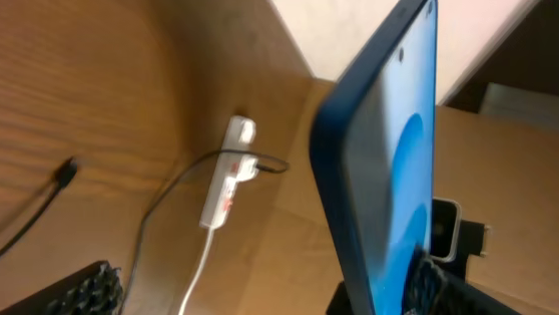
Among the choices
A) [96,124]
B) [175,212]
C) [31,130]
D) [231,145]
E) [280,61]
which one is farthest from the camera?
[280,61]

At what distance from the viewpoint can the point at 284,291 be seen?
96.4cm

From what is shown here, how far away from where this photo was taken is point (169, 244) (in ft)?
1.651

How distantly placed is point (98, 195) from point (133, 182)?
0.050m

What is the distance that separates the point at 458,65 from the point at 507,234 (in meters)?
0.449

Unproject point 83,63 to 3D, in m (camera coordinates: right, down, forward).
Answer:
(-0.171, -0.081, 0.280)

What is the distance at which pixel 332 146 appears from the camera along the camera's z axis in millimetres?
63

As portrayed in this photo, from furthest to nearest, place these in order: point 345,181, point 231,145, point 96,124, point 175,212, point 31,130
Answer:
point 231,145, point 175,212, point 96,124, point 31,130, point 345,181

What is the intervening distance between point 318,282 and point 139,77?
0.783m

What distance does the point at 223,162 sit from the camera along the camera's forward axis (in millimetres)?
563

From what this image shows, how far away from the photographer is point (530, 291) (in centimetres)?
76.5

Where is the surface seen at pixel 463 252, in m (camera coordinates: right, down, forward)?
(0.123, 0.063, 0.217)

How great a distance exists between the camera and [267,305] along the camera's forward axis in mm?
977

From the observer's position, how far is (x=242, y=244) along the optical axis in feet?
2.754

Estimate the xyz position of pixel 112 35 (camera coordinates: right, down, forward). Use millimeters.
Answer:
(-154, -112, 298)

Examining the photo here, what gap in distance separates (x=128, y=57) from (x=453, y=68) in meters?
0.586

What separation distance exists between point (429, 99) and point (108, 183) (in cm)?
33.7

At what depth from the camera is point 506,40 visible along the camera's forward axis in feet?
1.654

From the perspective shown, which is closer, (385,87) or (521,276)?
(385,87)

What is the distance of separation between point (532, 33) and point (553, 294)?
58.6cm

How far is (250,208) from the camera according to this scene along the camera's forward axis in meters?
0.810

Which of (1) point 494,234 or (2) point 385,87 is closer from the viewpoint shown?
(2) point 385,87
